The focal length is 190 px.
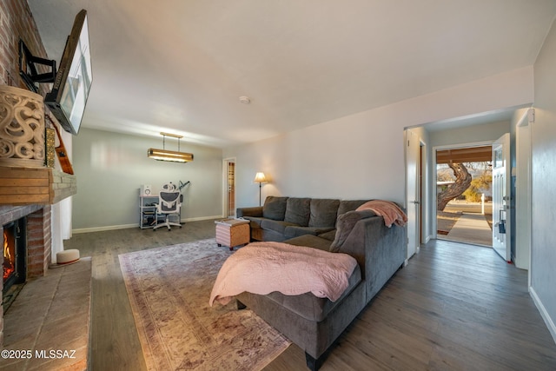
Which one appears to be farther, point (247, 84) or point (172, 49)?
point (247, 84)

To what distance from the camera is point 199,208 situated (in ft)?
20.4

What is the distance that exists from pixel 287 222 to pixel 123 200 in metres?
4.36

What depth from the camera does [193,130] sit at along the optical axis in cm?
441

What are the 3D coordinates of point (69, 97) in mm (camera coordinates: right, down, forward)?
(-1358, -573, 1265)

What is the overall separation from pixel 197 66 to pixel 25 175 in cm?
167

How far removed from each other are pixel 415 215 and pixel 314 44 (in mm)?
3138

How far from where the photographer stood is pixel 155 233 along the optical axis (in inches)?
179

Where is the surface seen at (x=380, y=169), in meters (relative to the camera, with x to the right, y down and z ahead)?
(1.59, -0.24, 2.99)

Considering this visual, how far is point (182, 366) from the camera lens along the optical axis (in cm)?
121

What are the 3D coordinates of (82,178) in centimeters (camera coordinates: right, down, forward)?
(-449, -16, 446)

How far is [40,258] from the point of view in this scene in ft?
5.57

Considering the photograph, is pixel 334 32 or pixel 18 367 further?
pixel 334 32

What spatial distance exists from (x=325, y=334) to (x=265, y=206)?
3149mm

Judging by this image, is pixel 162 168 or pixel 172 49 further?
pixel 162 168

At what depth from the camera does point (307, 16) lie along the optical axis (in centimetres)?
141

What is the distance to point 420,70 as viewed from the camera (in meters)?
2.02

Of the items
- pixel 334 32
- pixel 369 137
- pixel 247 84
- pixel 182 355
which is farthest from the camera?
pixel 369 137

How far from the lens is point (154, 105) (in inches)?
120

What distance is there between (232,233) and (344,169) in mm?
2226

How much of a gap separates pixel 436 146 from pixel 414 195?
1.73 metres

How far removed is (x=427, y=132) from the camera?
4.07 meters

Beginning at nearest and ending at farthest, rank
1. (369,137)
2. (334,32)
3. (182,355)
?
(182,355) < (334,32) < (369,137)
